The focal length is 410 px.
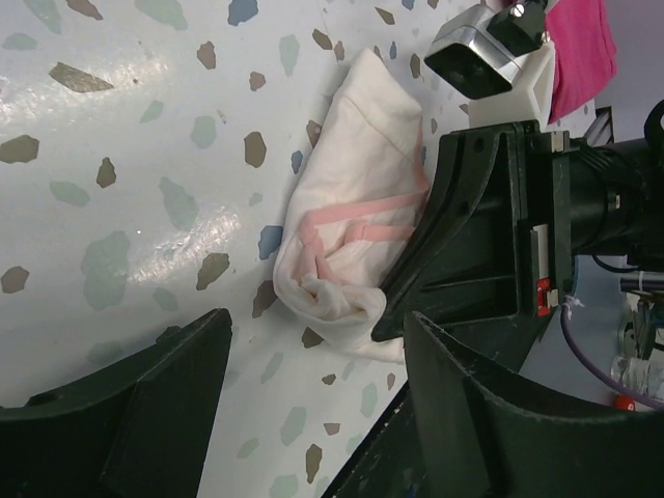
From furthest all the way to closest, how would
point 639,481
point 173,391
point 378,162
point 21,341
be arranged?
point 378,162 > point 21,341 > point 173,391 > point 639,481

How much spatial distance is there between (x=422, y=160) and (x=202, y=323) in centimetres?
20.1

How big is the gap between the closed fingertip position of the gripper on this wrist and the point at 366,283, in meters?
0.08

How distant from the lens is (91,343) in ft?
0.46

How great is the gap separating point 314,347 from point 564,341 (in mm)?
415

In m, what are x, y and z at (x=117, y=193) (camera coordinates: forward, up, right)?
(0.143, 0.021, -0.079)

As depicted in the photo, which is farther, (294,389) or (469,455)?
(294,389)

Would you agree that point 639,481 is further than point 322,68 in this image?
No

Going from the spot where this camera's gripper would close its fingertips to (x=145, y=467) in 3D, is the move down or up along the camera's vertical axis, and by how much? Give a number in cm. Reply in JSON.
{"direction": "down", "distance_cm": 2.0}

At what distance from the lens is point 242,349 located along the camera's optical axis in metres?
0.18

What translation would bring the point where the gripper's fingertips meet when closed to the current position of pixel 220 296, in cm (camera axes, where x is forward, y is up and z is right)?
(2.5, 0.6, -4.3)

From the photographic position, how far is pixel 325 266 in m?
0.20

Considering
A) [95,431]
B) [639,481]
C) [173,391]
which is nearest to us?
[639,481]

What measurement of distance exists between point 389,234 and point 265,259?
0.07 metres

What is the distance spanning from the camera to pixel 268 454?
19.3cm

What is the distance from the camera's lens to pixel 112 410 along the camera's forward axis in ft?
0.23

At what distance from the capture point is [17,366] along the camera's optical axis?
0.408 feet

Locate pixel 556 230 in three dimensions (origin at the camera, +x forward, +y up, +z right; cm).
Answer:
(19.8, 1.1, 10.7)

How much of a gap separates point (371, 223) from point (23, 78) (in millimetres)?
157

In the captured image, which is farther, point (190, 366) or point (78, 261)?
point (78, 261)

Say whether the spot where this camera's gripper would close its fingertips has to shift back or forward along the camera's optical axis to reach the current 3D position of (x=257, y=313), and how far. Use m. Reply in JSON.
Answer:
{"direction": "forward", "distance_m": 0.039}

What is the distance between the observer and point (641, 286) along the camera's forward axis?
0.73 m

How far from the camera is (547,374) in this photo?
0.46 meters

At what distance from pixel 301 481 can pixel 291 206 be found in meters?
0.14

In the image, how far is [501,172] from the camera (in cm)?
20.1

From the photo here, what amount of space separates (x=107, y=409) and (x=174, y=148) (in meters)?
0.11

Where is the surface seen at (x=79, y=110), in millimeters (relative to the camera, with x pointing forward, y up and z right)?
(134, 48, -87)
